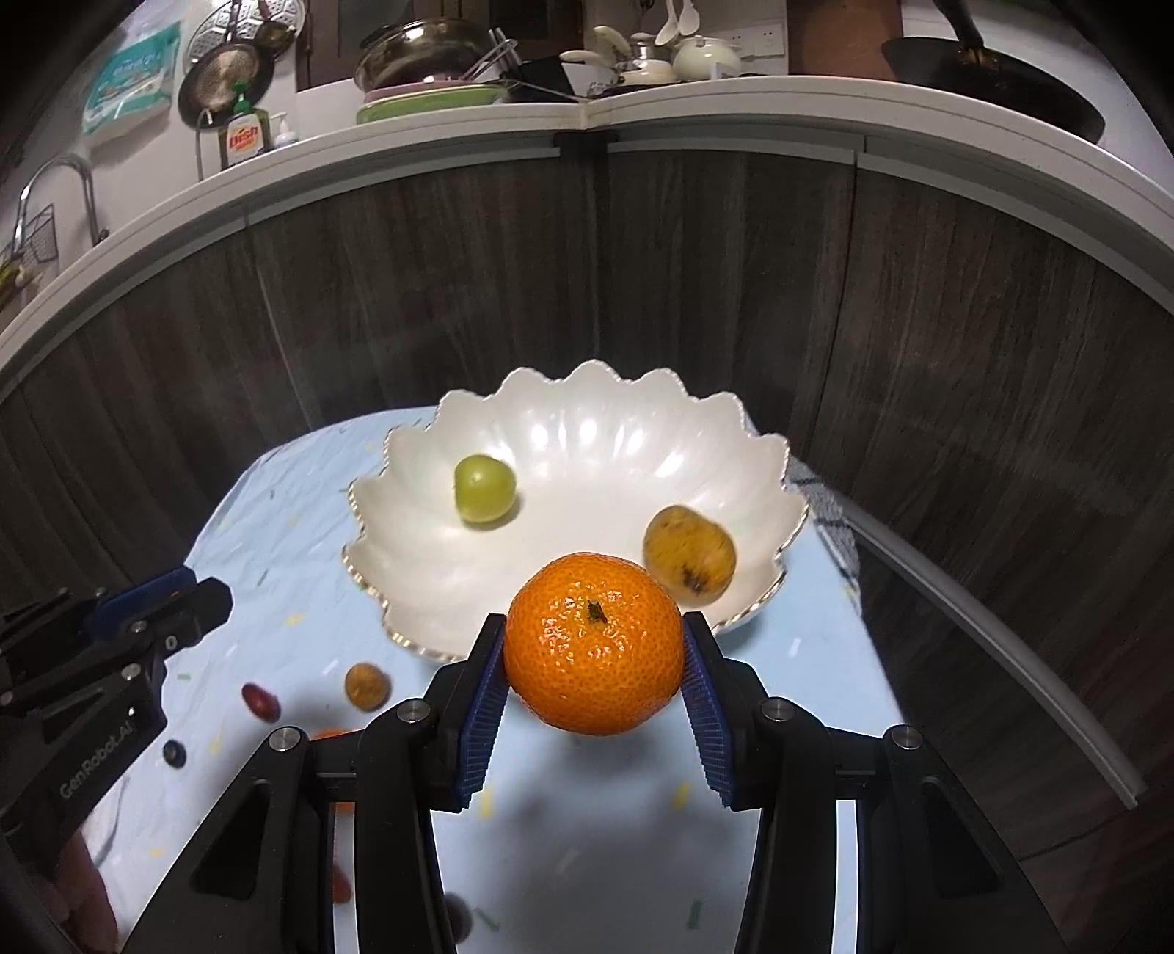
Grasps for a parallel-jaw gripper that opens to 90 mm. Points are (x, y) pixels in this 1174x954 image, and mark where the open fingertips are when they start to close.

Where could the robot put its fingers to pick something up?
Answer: [[250, 731], [274, 680]]

